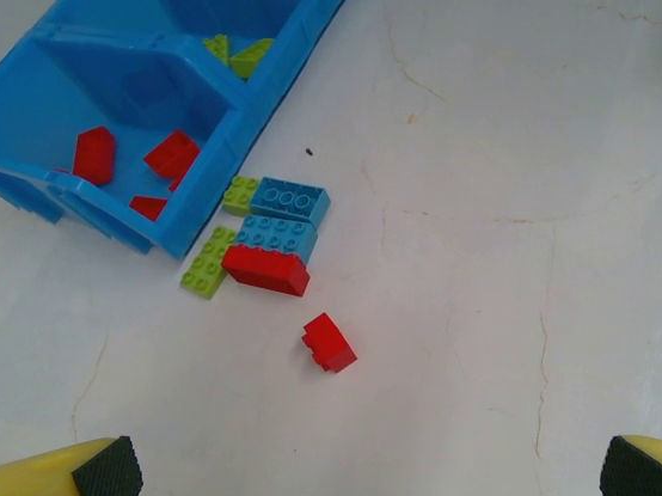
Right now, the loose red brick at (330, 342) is 23.0 centimeters from the gripper tips.
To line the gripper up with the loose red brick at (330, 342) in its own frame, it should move 2.3 centimeters left and 10.2 centimeters down.
